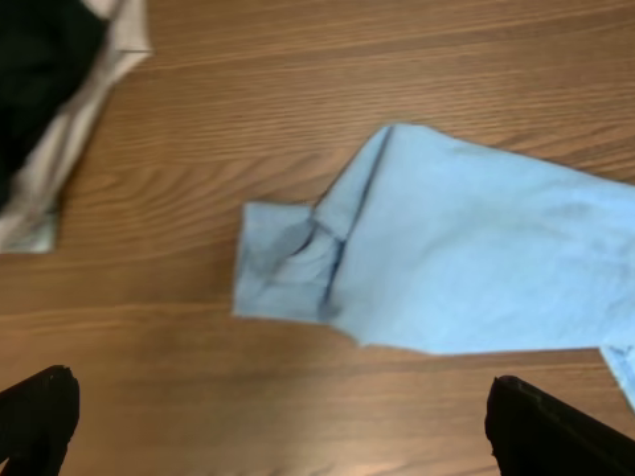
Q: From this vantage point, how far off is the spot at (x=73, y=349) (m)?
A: 0.383 m
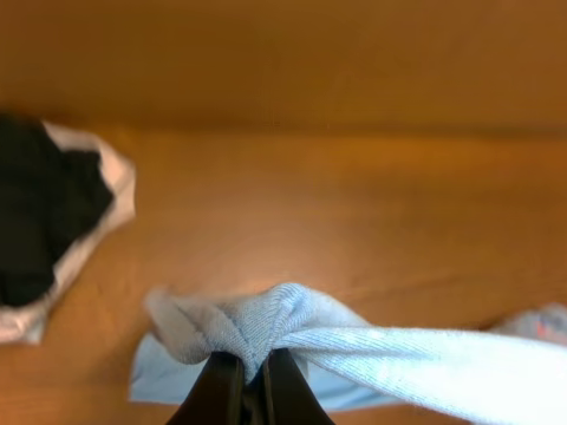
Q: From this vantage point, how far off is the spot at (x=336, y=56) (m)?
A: 0.482 m
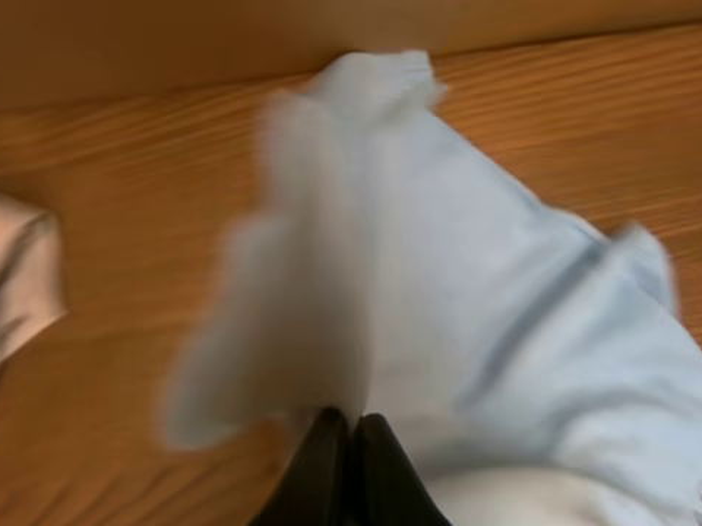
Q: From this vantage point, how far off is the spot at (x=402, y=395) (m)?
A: 0.302 m
